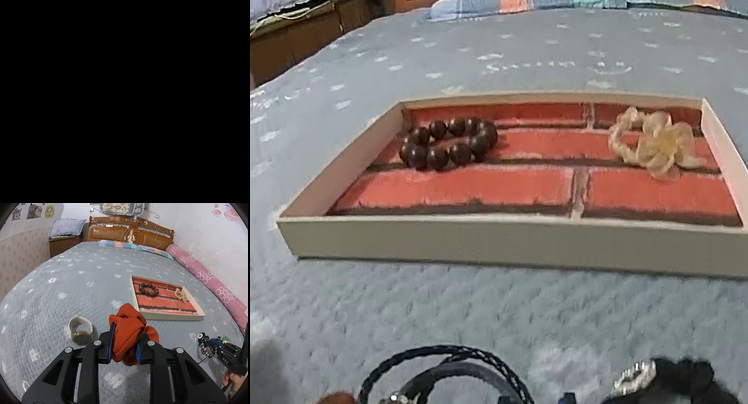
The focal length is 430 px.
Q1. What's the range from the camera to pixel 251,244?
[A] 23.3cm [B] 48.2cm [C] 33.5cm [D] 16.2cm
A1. [C]

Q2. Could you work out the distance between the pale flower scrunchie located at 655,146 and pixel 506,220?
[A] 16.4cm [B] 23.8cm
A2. [A]

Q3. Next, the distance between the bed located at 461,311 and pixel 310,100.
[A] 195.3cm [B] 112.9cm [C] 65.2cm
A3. [C]

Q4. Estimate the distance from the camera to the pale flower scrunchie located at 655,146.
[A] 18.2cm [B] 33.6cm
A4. [B]

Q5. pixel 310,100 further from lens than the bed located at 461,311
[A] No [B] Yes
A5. [B]

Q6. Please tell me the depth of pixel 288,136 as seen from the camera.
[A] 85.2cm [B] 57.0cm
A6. [B]

